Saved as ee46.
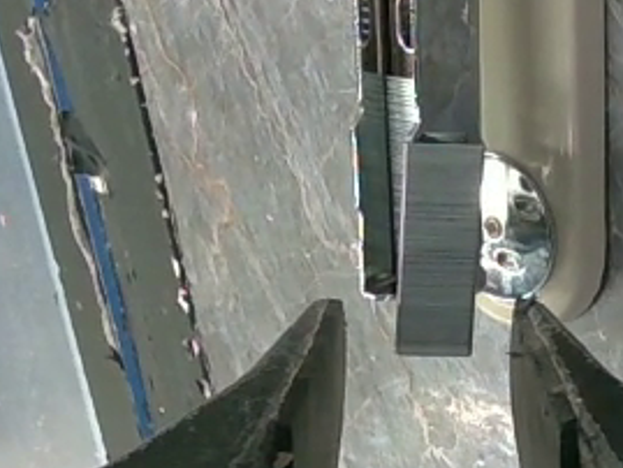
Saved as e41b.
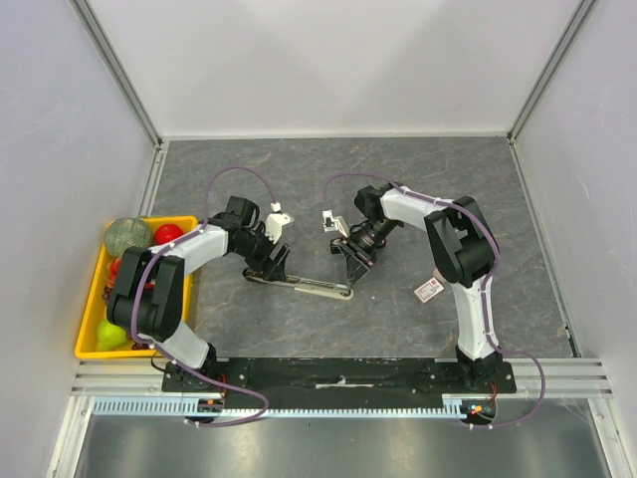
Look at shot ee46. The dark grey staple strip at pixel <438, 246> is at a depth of 0.143 m.
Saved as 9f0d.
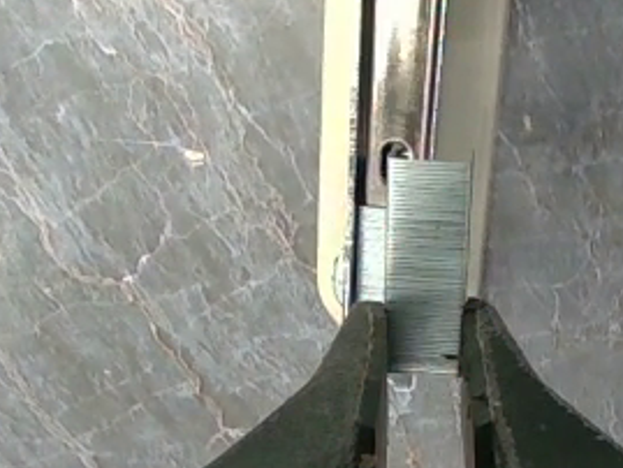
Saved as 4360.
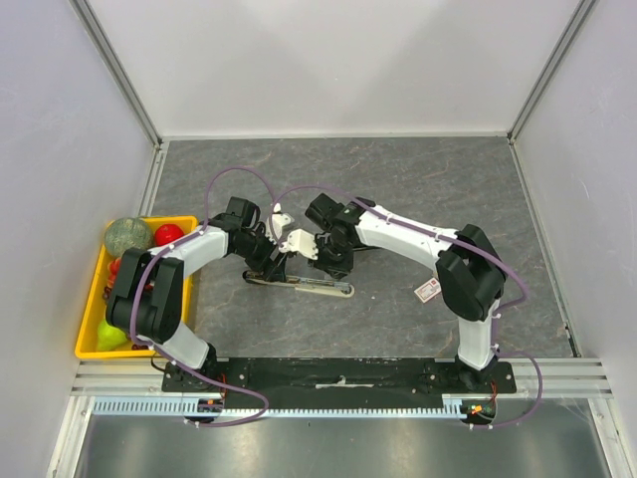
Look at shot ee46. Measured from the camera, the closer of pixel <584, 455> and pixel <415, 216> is pixel <584, 455>.
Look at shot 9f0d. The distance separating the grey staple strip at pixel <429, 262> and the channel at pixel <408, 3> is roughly 0.042 m.
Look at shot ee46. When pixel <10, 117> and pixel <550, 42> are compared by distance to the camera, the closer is pixel <550, 42>.
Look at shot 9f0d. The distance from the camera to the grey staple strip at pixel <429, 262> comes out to 0.140 m.
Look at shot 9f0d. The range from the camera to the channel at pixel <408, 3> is 0.144 m.
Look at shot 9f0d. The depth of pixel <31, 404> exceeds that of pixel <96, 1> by 0.070 m.
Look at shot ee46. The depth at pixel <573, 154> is 0.149 m.
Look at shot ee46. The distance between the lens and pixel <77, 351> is 0.417 m.
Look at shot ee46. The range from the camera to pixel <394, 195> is 0.149 m.
